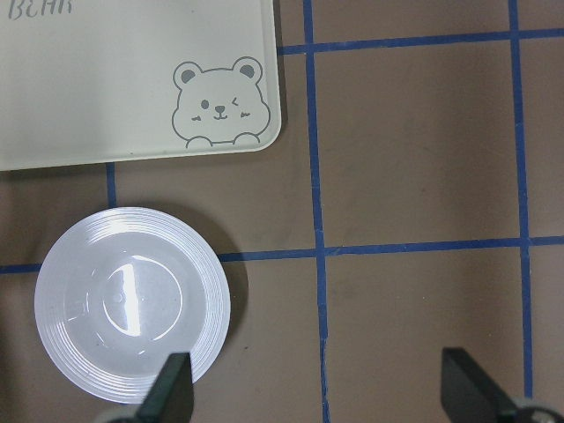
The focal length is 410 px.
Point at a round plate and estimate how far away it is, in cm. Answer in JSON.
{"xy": [132, 291], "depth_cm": 48.4}
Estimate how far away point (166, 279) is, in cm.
48.2
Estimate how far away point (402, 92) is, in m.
0.472
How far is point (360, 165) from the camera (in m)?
0.477
